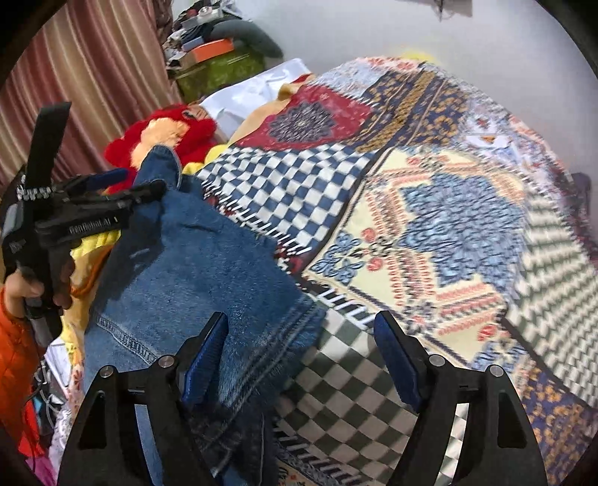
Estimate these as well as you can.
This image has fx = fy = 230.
**Question:** What's the distance to the bedspread located at (430,224) from the camera position?
(A) 0.176 meters
(B) 0.581 meters
(C) 0.390 meters
(D) 0.262 meters
**Answer:** (A)

**Question:** Compute the depth of the point at (130,263) in camera coordinates.
(A) 0.053 meters
(B) 0.160 meters
(C) 0.092 meters
(D) 0.030 meters
**Answer:** (B)

**Question:** Camera-to-point at (325,432) range?
(A) 0.317 meters
(B) 0.117 meters
(C) 0.193 meters
(D) 0.071 meters
**Answer:** (B)

**Question:** Which would the camera see as farther away: the point at (344,219) or the point at (468,96)?
(A) the point at (468,96)
(B) the point at (344,219)
**Answer:** (A)

